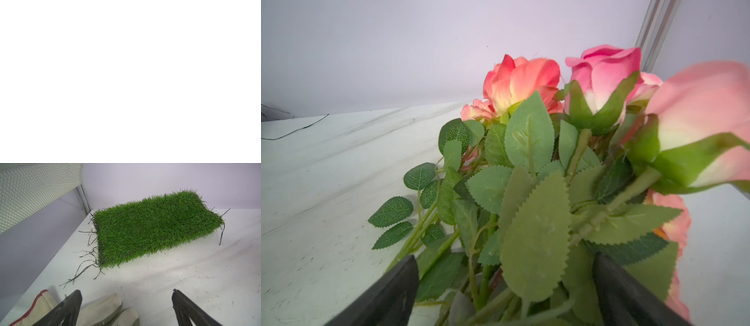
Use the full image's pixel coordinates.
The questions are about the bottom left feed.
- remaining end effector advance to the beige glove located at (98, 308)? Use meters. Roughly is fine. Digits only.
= 0.02
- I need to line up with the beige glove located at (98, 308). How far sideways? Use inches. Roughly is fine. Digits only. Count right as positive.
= -2
